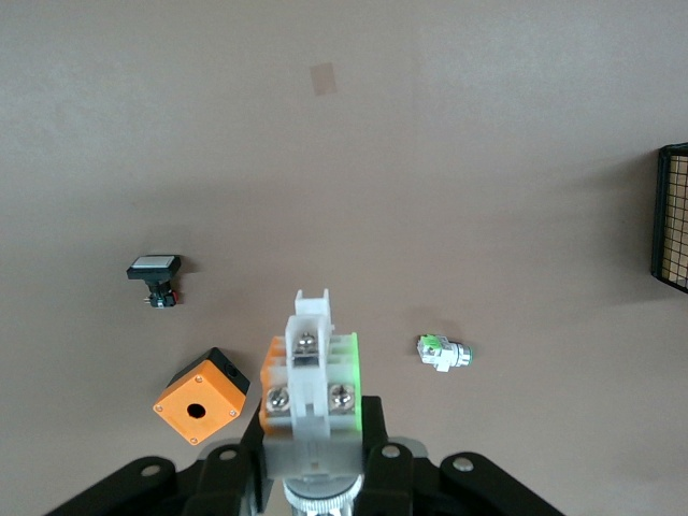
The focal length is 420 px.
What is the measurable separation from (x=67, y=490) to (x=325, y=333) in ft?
2.251

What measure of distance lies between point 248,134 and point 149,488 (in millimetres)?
399

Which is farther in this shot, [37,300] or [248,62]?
[37,300]

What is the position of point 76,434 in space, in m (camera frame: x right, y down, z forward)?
(-0.373, 0.237, 0.569)

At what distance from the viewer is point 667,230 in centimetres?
47.7

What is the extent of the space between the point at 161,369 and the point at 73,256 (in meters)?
0.175

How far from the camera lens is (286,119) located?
0.442 meters

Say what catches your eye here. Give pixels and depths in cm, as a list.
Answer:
- orange box (201,397): 47.9 cm

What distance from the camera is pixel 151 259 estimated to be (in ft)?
1.567

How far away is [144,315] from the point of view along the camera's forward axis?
513mm

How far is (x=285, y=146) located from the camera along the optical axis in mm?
451

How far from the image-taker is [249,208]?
0.472 metres

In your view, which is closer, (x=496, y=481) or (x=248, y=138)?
(x=496, y=481)

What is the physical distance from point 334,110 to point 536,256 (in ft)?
0.955

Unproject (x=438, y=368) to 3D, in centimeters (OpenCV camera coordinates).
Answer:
(11.0, 12.8, 50.3)

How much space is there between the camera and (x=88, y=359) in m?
0.531

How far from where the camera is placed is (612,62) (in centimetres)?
43.1

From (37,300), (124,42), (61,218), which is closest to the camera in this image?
(124,42)
